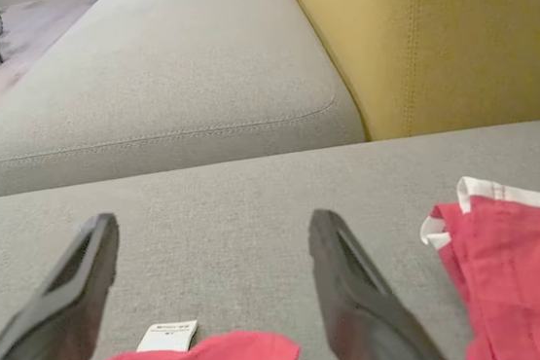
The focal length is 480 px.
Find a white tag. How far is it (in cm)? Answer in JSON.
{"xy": [167, 337], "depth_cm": 26.0}
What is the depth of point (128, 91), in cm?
64.8
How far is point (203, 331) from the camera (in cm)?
26.2
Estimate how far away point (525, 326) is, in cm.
18.2
